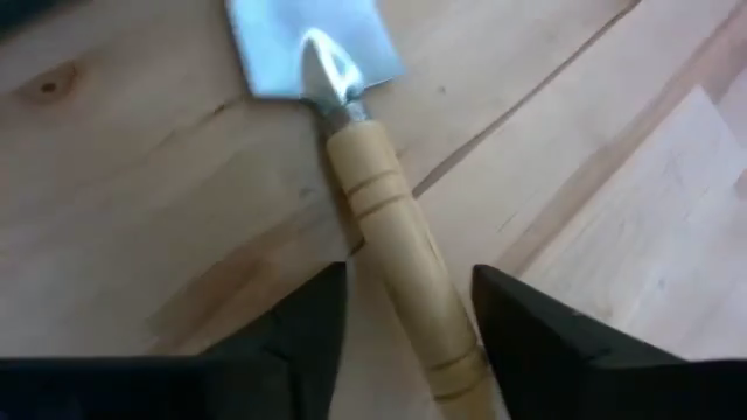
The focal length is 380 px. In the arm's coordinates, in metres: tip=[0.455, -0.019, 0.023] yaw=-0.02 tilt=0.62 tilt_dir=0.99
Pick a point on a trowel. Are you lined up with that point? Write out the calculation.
Trowel: at (391, 222)
Going straight down, the gripper lands at: (411, 279)
Error right in the image ≈ -0.009 m
Error up in the image ≈ 0.016 m
Image right, in the arm's axes = (cos(yaw), sin(yaw)) = (cos(-0.02), sin(-0.02)) = (1.000, -0.020)
Image up, in the arm's axes = (-sin(yaw), cos(yaw)) = (0.020, 1.000)
Move = error right × image right + error up × image up = -0.009 × (1.000, -0.020) + 0.016 × (0.020, 1.000) = (-0.009, 0.016) m
Target = tip + move = (0.455, -0.019) + (-0.009, 0.016) = (0.446, -0.003) m
Length of the move = √((-0.009)² + 0.016²) = 0.018 m
Lined up (within 0.02 m)? 0.018 < 0.02, so yes
